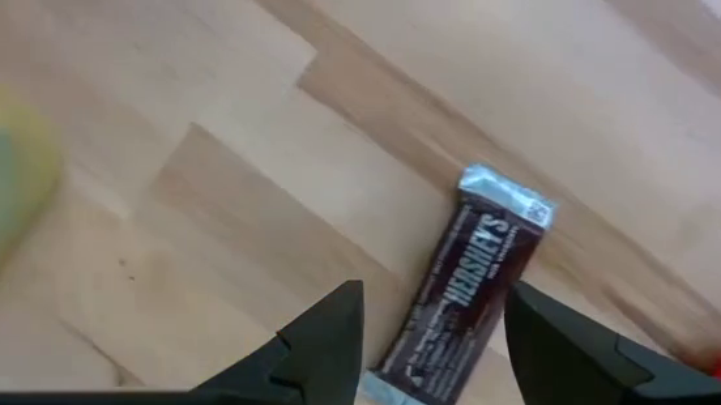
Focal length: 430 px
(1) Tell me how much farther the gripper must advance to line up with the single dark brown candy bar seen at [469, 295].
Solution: ~2.8 cm
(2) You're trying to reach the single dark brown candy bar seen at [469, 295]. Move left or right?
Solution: Right
